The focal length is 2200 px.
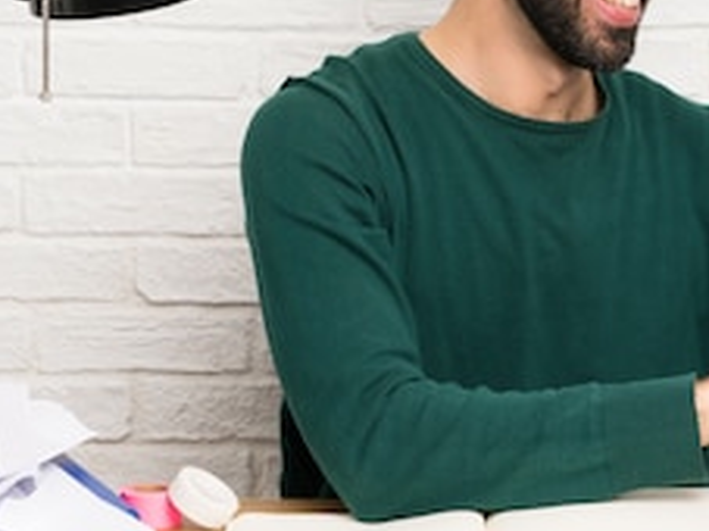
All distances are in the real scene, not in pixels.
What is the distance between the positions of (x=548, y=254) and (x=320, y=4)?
446mm

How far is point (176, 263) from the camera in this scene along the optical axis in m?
2.51

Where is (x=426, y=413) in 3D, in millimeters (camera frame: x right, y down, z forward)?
(57, 117, 1747)

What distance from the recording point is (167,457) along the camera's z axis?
8.33 ft

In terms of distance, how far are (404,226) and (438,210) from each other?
0.04m

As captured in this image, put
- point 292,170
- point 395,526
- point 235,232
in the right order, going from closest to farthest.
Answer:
point 395,526
point 292,170
point 235,232

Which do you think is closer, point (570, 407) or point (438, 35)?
point (570, 407)

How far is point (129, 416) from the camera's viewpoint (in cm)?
254

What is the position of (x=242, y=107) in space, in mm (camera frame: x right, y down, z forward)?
(-126, -177, 2472)

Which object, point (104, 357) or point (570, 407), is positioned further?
point (104, 357)

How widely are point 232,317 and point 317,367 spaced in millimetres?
685

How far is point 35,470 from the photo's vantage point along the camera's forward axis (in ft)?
5.56

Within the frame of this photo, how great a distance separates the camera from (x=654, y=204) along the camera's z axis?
2250mm

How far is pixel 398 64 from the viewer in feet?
7.20

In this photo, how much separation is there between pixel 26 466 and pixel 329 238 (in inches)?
15.5

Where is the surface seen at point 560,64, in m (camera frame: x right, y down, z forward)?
(0.21, -0.21, 2.23)

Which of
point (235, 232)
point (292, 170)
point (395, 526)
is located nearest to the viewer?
point (395, 526)

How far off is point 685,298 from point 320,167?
0.48m

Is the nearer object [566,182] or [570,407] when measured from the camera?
[570,407]

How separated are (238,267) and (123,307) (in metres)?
0.14

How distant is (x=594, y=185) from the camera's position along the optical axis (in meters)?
2.22

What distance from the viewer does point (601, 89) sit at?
2.29 meters

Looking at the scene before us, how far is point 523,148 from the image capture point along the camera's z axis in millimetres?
2190
